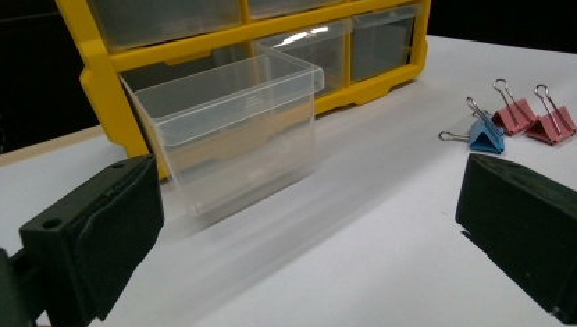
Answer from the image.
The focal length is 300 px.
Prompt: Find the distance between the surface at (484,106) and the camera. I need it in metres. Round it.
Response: 0.36 meters

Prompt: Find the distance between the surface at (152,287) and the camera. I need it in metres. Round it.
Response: 0.20 meters

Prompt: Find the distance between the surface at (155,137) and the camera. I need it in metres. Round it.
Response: 0.19 meters

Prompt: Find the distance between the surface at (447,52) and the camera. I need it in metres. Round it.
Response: 0.53 meters

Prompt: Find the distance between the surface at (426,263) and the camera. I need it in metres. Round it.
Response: 0.19 meters

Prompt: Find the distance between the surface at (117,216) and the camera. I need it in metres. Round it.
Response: 0.07 meters

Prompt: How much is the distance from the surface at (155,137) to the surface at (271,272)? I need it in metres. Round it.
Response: 0.11 meters

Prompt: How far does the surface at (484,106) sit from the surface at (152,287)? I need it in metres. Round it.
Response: 0.39 meters

